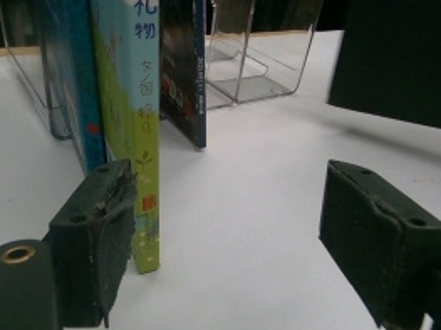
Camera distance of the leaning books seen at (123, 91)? 11.9 centimeters
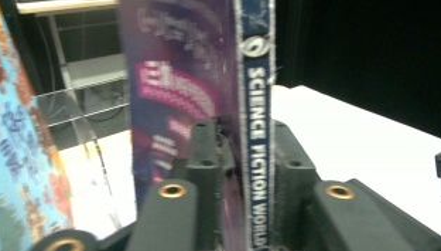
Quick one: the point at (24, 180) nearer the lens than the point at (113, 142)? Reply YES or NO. YES
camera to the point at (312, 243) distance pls 7.6 centimeters
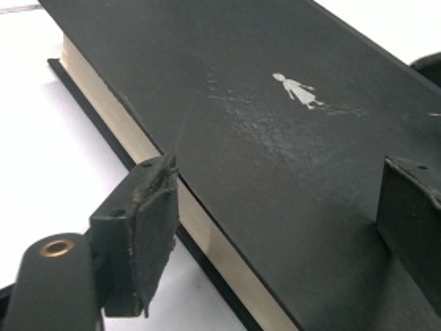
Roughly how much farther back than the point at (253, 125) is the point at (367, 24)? 17.4 centimeters
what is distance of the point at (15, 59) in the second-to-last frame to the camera 29.7 centimeters
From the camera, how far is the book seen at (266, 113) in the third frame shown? 11.8 centimeters
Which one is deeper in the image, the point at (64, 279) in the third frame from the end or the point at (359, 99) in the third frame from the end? the point at (359, 99) in the third frame from the end
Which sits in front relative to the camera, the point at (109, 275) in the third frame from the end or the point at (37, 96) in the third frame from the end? the point at (109, 275) in the third frame from the end
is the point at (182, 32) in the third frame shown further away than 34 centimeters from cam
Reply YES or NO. NO
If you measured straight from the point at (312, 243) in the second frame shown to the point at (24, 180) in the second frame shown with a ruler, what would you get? 20.7 centimeters
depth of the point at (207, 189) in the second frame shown 7.6 centimeters
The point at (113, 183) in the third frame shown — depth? 13.9 centimeters
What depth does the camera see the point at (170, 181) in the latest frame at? 8.5 centimeters
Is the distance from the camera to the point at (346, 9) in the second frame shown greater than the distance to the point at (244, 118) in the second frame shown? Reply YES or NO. YES
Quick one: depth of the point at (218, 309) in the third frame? 11.5 centimeters
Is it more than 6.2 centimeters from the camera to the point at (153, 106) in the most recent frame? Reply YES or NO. YES
